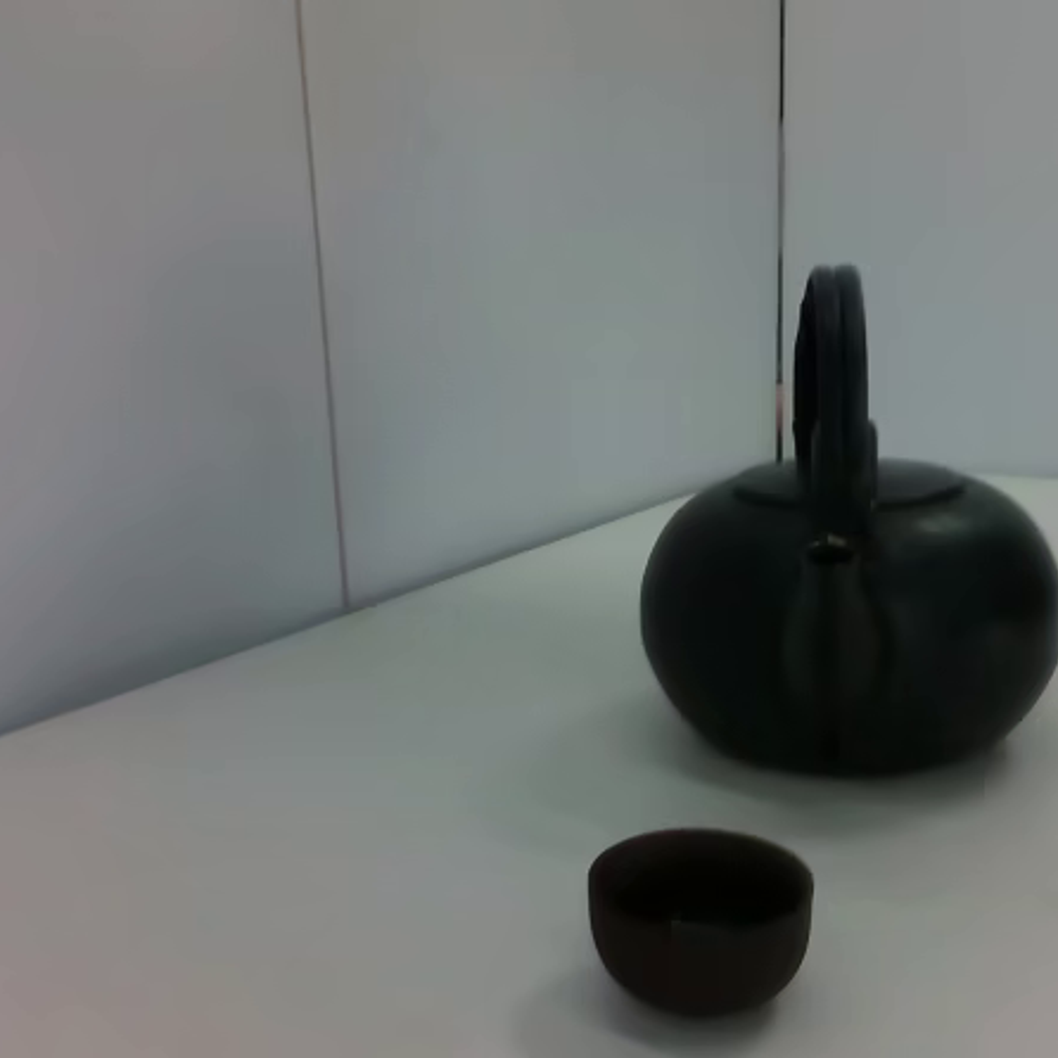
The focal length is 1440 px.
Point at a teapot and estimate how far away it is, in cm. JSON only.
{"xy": [852, 610], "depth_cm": 39.1}
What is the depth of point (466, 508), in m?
0.740
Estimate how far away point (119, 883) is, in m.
0.414
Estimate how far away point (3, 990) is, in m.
0.359
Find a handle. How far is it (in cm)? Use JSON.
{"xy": [831, 428], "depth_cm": 42.4}
